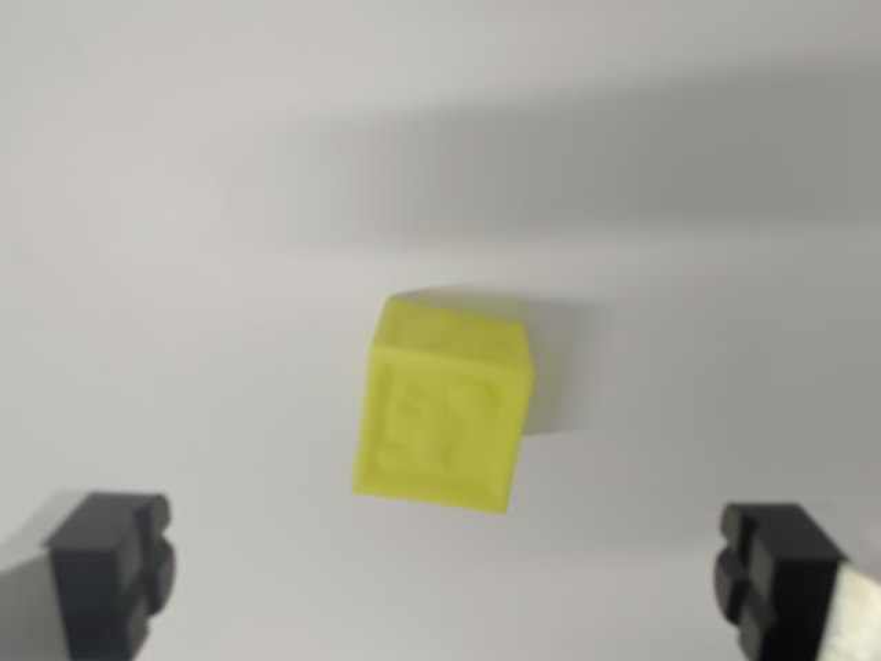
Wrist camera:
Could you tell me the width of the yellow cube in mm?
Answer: 52 mm
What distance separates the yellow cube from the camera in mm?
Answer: 222 mm
